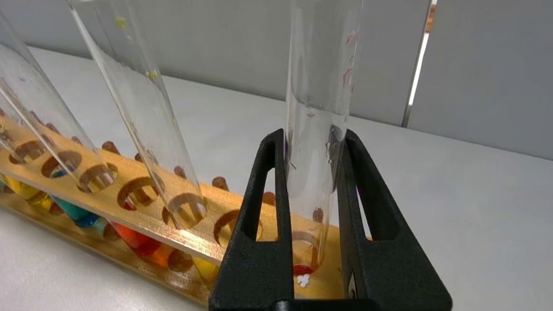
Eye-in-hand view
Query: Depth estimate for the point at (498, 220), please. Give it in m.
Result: about 0.243 meters
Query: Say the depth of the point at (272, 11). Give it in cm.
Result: about 29.5 centimeters
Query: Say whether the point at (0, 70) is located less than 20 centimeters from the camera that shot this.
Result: yes
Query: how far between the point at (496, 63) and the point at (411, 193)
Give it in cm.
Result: about 11.6 centimeters
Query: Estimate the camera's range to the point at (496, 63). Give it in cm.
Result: about 24.2 centimeters
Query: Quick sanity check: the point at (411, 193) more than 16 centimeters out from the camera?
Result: yes
